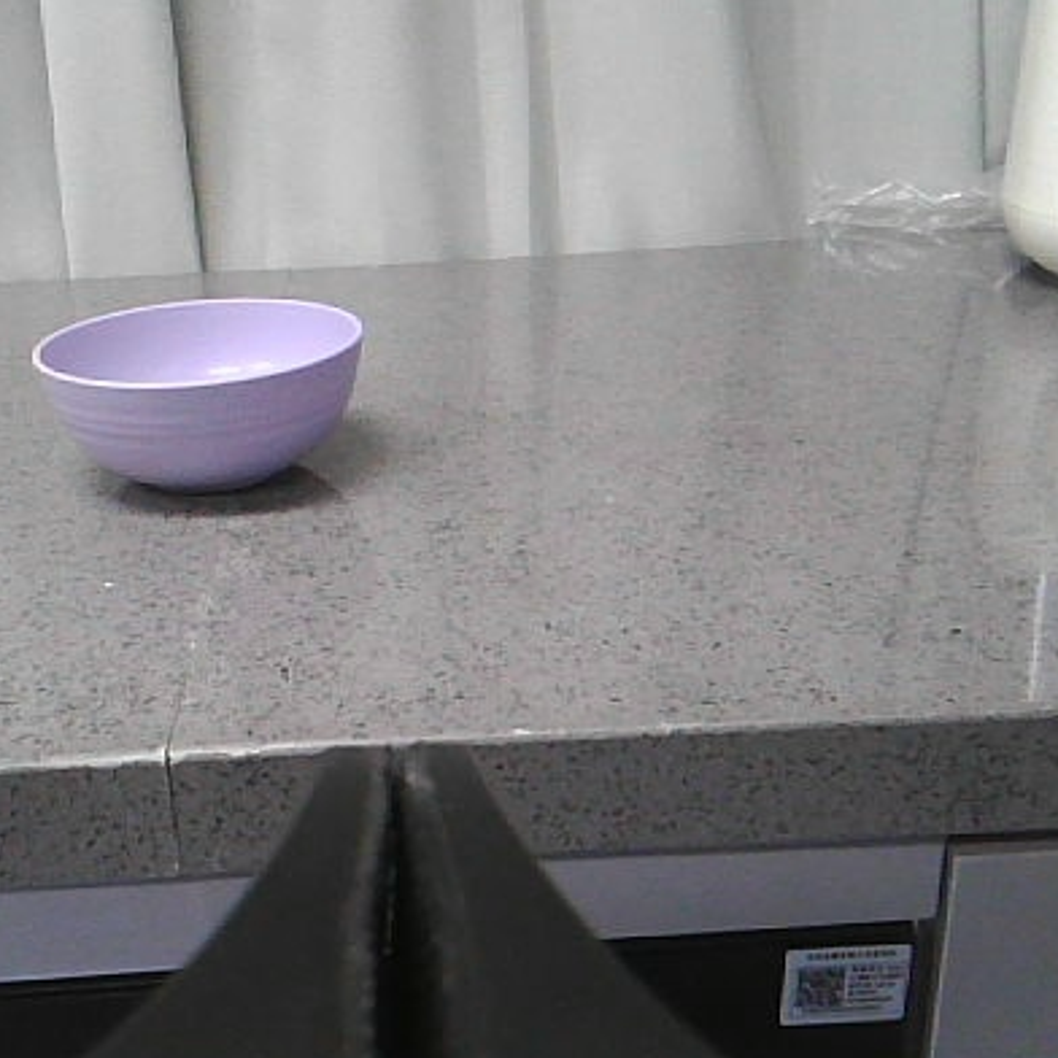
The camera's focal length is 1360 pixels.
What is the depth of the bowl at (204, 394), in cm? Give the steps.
Physical size ≈ 11.5 cm
Edges: (47, 394), (349, 394)
Apparent size = 349 − 47 = 302 px
Distance = focal length × physical size ÷ apparent size = 1360 × 11.5 ÷ 302 = 51.8 cm
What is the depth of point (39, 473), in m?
0.58
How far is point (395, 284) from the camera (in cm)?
89.6
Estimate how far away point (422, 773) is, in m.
0.12
